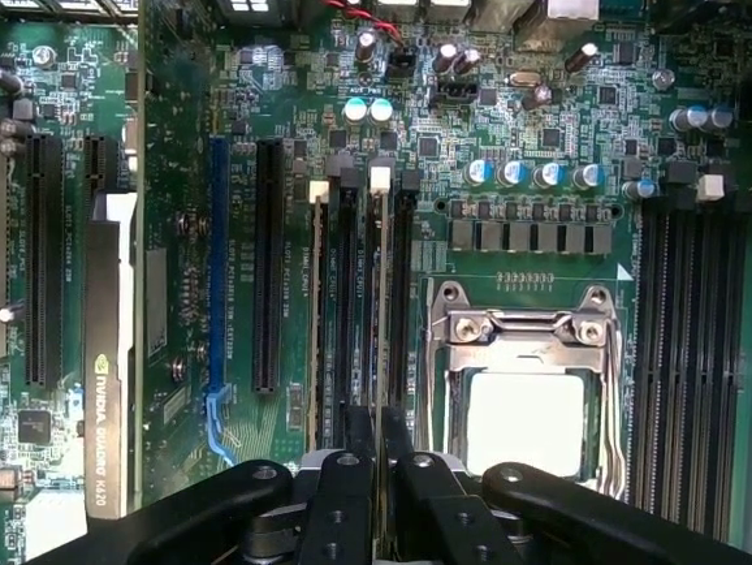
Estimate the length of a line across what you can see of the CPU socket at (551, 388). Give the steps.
True size ≈ 7.2 cm
Edges: (428, 385), (619, 390)
Size in the image = √((619 - 428)² + (390 - 385)²) = 191 px
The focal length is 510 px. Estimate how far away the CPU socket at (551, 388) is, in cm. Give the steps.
Distance from the camera = focal length · true size / size in the image = 510 · 7.2 / 191 = 19.2 cm
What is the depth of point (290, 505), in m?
0.10
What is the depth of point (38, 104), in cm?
18.6
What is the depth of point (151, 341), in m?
0.12
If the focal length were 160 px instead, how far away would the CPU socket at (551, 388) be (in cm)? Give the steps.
Distance from the camera = focal length · true size / size in the image = 160 · 7.2 / 191 = 6.0 cm
